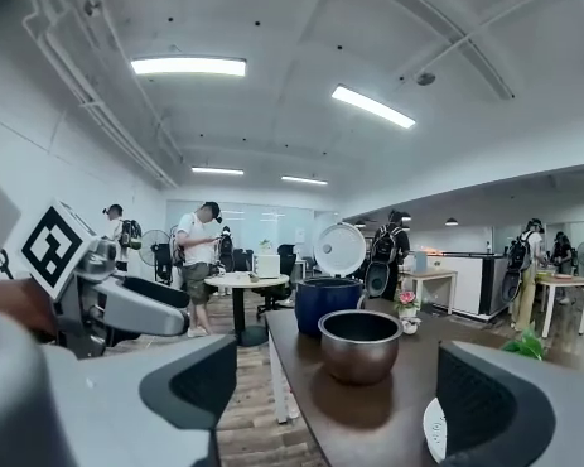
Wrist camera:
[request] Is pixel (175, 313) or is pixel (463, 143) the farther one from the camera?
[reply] pixel (463, 143)
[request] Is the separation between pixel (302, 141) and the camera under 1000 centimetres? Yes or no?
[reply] yes
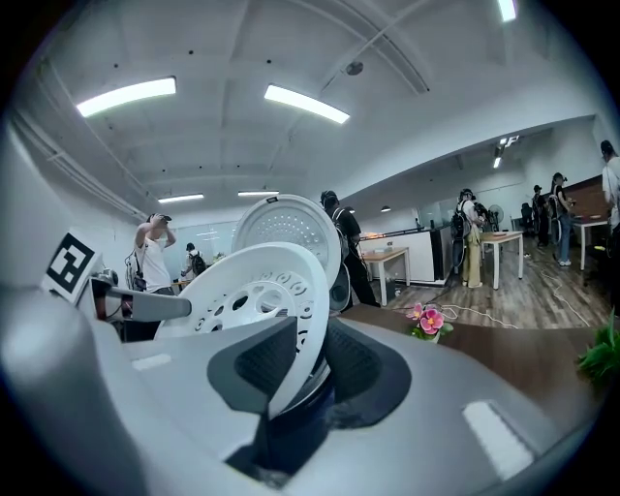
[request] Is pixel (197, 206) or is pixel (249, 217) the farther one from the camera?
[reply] pixel (197, 206)
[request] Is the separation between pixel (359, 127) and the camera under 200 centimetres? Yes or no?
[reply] no
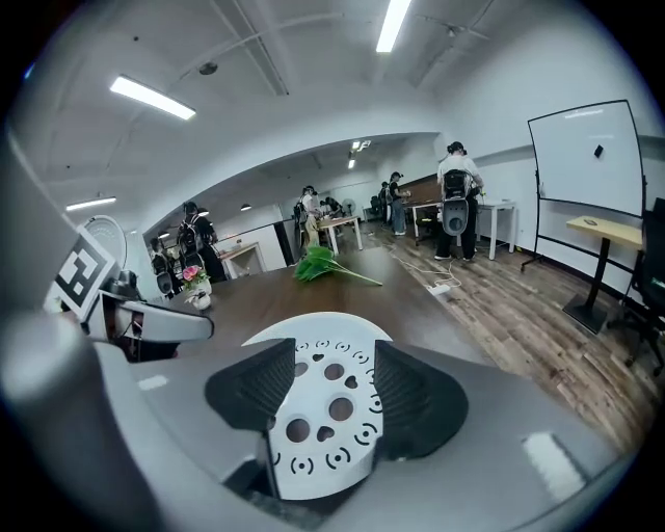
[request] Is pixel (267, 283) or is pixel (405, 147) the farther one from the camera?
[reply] pixel (405, 147)
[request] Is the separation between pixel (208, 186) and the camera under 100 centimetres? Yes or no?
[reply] no
